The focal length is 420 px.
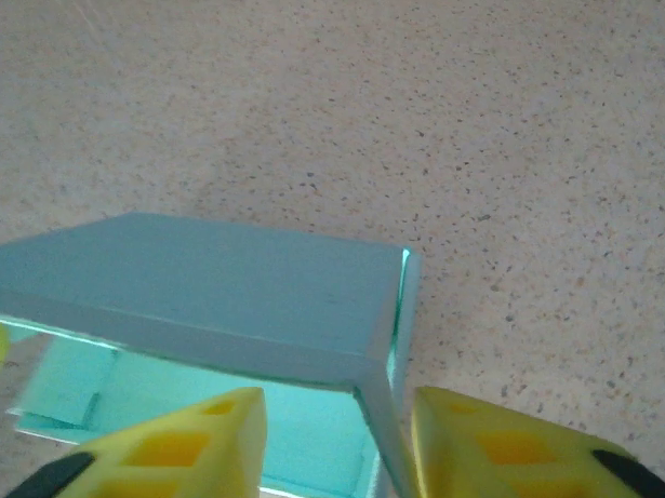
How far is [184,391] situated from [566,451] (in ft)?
0.600

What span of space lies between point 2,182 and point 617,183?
402 mm

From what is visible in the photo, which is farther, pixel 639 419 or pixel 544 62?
pixel 544 62

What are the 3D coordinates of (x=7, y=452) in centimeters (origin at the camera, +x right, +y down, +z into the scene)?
(-15.7, 9.8, 20.1)

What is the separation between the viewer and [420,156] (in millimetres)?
270

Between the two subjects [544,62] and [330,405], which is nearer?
[330,405]

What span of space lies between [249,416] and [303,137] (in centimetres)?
23.4

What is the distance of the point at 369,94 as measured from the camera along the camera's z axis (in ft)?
0.996

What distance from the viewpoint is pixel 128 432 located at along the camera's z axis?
71 mm

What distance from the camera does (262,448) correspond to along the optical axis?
9.2 centimetres

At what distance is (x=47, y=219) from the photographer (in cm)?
27.2

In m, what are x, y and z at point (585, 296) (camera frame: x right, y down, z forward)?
(0.128, 0.024, 0.212)

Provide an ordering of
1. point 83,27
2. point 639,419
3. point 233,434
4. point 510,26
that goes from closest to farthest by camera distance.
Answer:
point 233,434
point 639,419
point 510,26
point 83,27

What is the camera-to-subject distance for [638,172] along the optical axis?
24.8 cm

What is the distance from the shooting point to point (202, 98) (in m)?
0.319

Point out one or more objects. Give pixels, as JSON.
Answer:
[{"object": "paper box", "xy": [234, 292]}]

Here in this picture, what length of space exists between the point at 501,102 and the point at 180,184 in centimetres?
22.3

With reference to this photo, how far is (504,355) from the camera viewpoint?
20.1 cm
